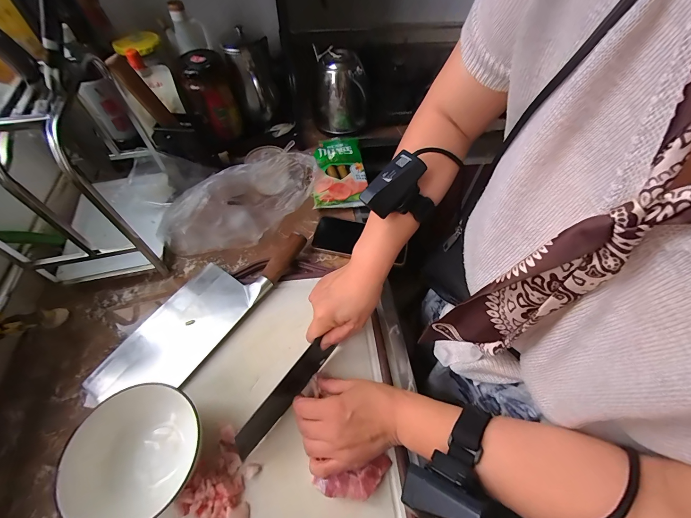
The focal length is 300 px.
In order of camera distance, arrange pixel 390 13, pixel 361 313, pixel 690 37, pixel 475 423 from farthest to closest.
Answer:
pixel 390 13 → pixel 361 313 → pixel 475 423 → pixel 690 37

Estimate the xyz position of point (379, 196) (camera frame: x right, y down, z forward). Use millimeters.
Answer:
(35, -63, 302)

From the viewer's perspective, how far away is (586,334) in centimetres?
19.3

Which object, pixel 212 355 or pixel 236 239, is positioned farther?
pixel 236 239

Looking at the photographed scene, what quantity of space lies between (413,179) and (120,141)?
60.4cm

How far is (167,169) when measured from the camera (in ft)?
1.908

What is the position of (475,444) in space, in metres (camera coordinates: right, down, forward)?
(0.108, 0.154, 0.248)

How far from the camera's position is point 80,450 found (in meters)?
0.289

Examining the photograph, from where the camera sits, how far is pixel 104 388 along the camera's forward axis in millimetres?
383

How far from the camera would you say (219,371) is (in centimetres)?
39.0

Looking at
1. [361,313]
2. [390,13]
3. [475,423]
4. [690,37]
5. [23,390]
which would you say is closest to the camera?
[690,37]

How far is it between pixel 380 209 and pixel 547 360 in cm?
19.3

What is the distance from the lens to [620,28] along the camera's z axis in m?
0.138

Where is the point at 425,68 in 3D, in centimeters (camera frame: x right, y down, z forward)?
(24.1, -57.7, 90.0)

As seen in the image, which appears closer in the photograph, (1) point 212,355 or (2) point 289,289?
(1) point 212,355

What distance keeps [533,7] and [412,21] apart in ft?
3.783

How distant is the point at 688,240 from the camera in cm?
13.4

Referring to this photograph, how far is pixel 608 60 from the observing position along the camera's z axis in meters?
0.146

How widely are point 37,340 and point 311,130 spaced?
63.0 centimetres

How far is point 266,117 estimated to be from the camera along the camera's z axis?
68.4cm

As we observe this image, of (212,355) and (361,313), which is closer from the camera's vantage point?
(361,313)

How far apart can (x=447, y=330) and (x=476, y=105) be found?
22.9cm

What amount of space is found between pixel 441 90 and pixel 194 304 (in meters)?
0.428
